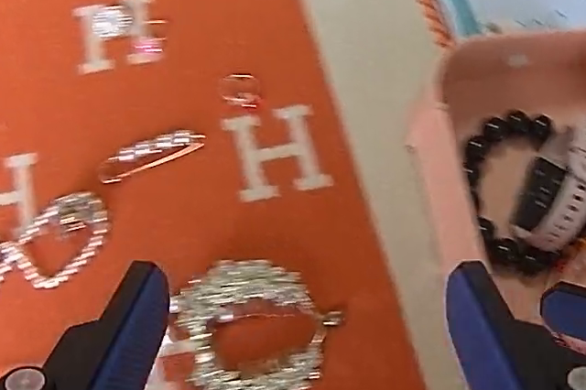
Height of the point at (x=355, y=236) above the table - 0.0 inches
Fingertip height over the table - 5.6 inches
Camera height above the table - 10.8 inches
